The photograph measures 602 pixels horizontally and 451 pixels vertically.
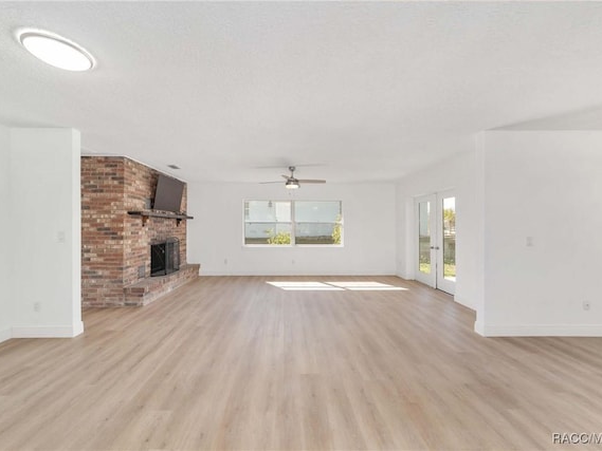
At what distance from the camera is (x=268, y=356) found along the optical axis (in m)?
3.01

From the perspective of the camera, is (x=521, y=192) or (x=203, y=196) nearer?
(x=521, y=192)

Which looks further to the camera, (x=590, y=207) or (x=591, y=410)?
(x=590, y=207)

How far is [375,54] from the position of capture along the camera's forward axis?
6.42ft

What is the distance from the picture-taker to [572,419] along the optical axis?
6.92 ft

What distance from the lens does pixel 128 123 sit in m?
3.22

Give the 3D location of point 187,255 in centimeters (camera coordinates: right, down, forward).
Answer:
(-314, 82, 792)

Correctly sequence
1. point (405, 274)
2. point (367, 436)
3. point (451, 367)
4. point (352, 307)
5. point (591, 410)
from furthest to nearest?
point (405, 274) → point (352, 307) → point (451, 367) → point (591, 410) → point (367, 436)

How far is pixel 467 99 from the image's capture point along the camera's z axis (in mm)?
2733

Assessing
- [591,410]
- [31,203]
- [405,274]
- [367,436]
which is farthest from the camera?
[405,274]

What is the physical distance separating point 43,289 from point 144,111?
8.53 ft

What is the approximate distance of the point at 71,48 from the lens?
180 cm

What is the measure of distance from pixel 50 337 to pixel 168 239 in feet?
11.0

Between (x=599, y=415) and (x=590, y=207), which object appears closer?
(x=599, y=415)

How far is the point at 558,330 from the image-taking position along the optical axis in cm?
375

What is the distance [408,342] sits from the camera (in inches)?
135

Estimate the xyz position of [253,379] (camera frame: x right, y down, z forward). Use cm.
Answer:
(-42, 136, 255)

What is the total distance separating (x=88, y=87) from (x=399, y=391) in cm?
359

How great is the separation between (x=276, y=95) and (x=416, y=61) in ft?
3.73

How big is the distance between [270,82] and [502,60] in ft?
5.47

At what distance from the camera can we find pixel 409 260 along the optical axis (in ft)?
24.3

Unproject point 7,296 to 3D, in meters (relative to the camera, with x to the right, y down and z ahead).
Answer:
(-3.58, 0.87, 3.43)

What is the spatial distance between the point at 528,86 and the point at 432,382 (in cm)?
263
